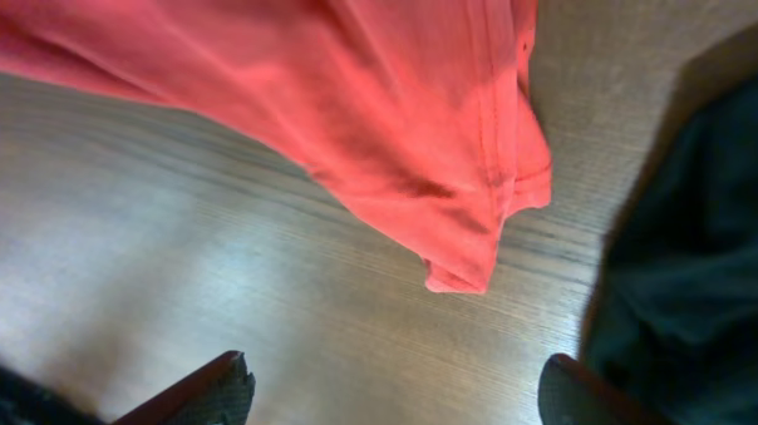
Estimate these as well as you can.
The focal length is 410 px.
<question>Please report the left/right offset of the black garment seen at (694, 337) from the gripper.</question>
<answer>Estimate: 12.2 centimetres right.</answer>
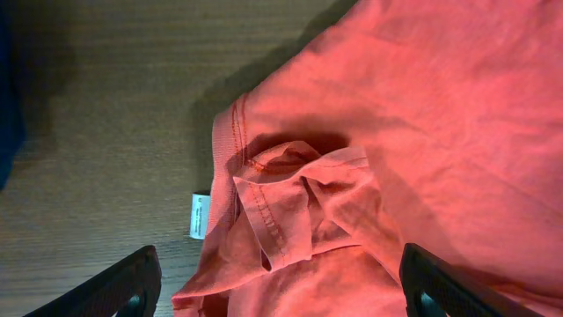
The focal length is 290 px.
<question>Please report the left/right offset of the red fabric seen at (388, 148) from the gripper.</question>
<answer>Estimate: 7.9 centimetres right.</answer>
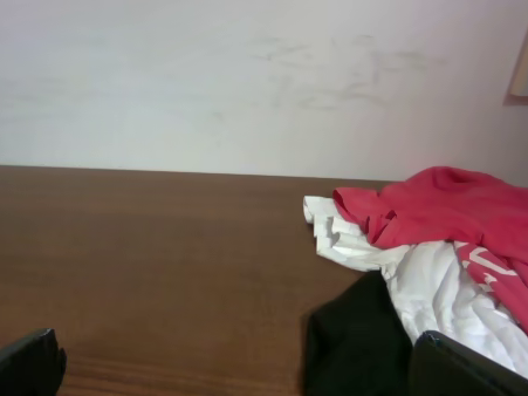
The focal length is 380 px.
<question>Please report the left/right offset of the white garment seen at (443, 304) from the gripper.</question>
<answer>Estimate: 17.7 centimetres right.</answer>
